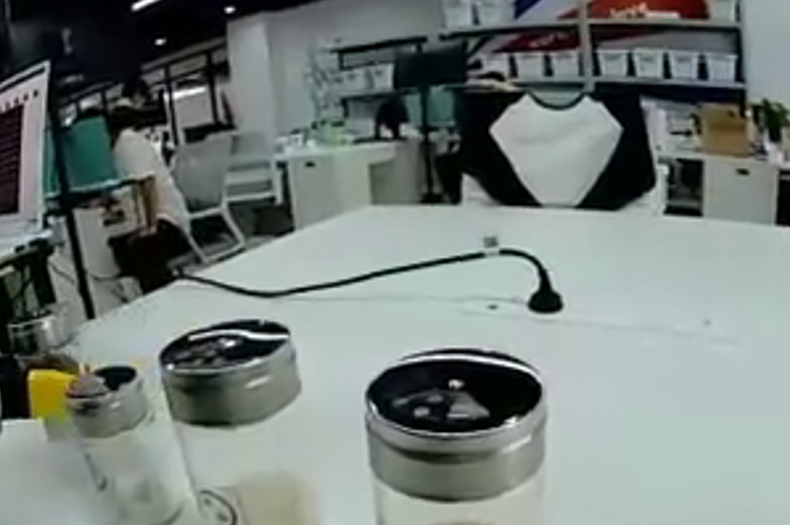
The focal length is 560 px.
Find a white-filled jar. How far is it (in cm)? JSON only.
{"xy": [231, 373], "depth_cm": 19.1}
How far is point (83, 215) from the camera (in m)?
2.02
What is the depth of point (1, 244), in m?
0.64
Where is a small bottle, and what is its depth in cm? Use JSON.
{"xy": [125, 444], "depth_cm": 26.1}
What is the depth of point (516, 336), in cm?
48.8
